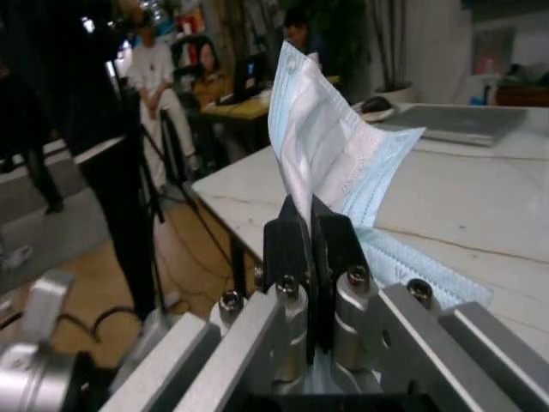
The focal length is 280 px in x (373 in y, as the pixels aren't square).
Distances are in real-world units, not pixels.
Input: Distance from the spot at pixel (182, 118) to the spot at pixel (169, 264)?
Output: 141.6 cm
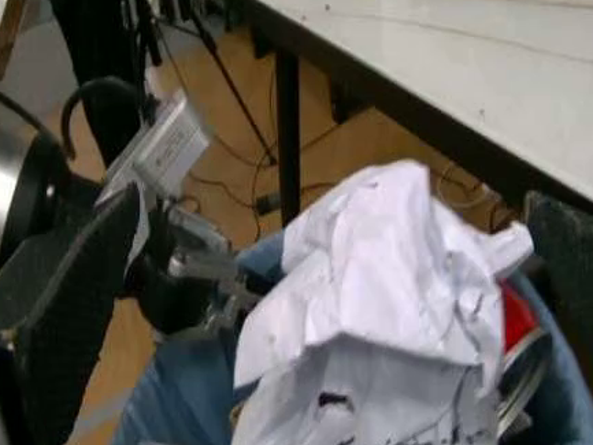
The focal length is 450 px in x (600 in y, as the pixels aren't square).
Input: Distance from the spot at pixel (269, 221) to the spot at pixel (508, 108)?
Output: 128.1 cm
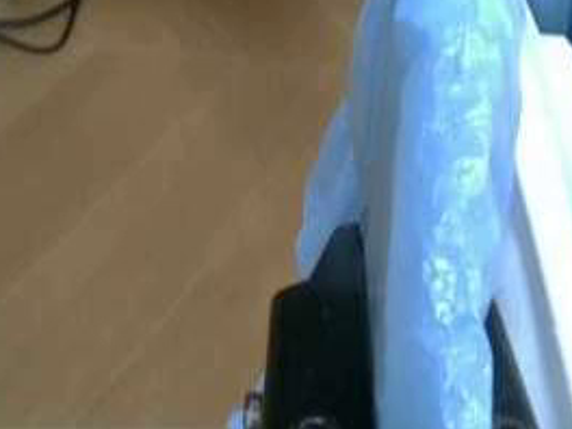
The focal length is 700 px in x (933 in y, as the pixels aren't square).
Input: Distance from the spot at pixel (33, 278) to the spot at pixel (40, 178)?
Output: 9.8 cm
